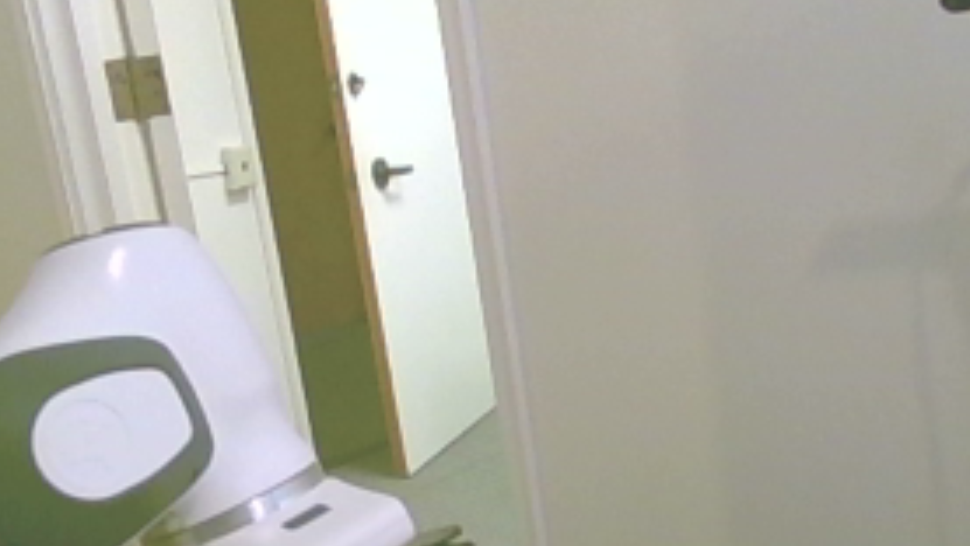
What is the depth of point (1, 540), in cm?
50.5
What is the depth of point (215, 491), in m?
0.59
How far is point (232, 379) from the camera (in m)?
0.59
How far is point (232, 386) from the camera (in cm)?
59.4
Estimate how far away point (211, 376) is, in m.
0.59
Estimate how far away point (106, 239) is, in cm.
58.1
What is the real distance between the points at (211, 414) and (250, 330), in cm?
5.4
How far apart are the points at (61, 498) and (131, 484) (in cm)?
2.8
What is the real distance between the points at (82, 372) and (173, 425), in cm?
4.3
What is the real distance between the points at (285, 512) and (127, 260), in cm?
12.6
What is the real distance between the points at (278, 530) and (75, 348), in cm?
11.5
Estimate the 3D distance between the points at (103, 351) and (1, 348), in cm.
3.8
